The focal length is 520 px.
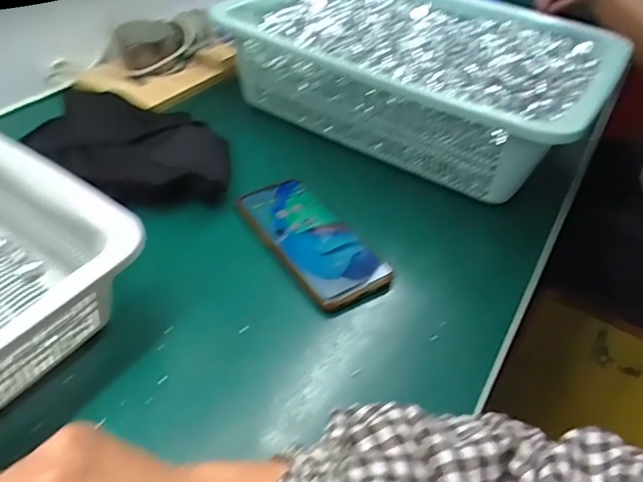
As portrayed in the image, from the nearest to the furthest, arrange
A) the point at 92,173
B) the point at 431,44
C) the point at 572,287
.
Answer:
the point at 92,173, the point at 431,44, the point at 572,287

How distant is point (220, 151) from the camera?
54.4 centimetres

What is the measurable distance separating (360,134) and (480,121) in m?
0.16

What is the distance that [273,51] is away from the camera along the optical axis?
0.61 m

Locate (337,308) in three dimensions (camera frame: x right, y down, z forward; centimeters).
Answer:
(1.3, 5.6, 43.4)

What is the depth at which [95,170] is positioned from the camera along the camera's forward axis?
0.52 meters

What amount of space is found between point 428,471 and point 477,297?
404 mm

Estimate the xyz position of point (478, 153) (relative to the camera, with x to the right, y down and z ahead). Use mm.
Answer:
(155, -86, 513)

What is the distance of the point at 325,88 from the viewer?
23.11 inches

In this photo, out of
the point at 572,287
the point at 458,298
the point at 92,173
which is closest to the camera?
the point at 92,173

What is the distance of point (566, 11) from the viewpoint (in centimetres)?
99.8

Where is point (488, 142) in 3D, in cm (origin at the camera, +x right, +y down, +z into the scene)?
(16.2, -9.6, 50.4)

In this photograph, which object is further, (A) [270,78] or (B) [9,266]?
(A) [270,78]

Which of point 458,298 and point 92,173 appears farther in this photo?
point 458,298

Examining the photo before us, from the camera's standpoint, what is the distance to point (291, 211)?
0.51 meters

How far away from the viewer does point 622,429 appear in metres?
1.74

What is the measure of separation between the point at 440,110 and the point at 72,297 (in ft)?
1.15

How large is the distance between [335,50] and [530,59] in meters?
0.22

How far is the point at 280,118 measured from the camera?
672mm

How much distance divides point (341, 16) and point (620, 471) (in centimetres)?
56.1

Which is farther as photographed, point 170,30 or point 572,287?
point 572,287

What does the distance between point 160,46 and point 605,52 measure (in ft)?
1.81

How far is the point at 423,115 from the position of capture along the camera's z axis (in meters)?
0.51
